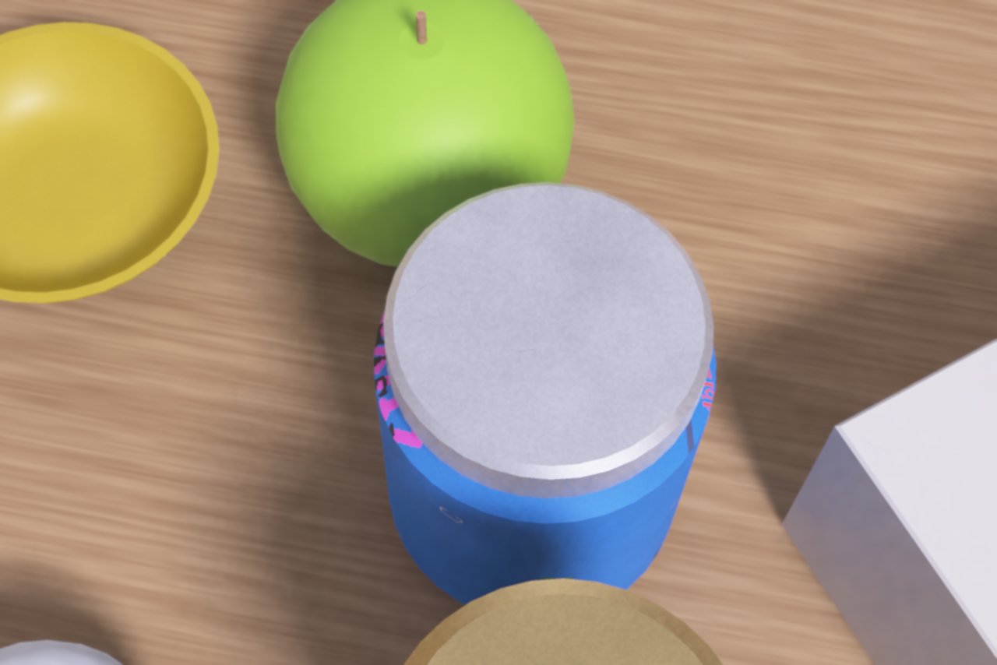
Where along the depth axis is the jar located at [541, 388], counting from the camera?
323 millimetres

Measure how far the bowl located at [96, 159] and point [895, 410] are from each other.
235 millimetres

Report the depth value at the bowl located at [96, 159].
457 millimetres

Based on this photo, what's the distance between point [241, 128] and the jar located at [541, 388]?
181 millimetres

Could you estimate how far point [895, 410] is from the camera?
357 millimetres

